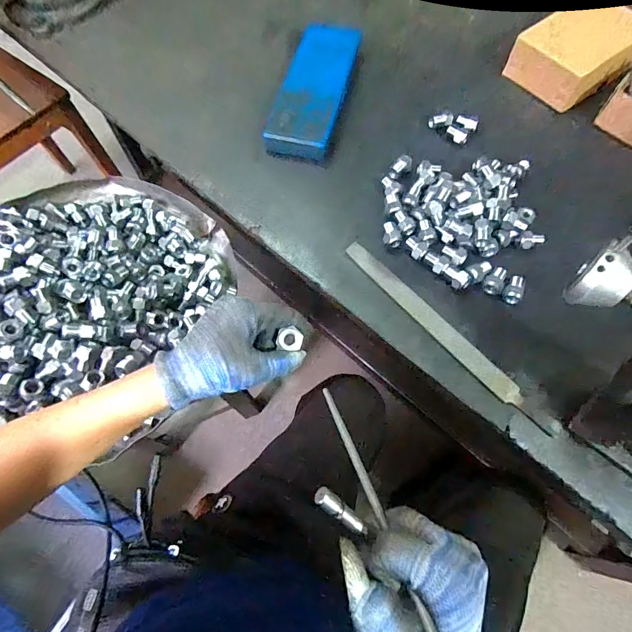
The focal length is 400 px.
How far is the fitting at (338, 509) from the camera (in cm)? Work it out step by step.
Opposite edges: (316, 492), (368, 532)
Physical size ~ 4.1 cm
Size in pixels = sqrt((368 - 316)**2 + (532 - 492)**2) = 66 px
Depth = focal length * physical size / size in pixels = 400 * 4.1 / 66 = 24.8 cm
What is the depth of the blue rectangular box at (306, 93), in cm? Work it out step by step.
Opposite edges: (333, 25), (290, 157)
Physical size ~ 20.5 cm
Size in pixels = sqrt((333 - 290)**2 + (157 - 25)**2) = 139 px
Depth = focal length * physical size / size in pixels = 400 * 20.5 / 139 = 59.0 cm
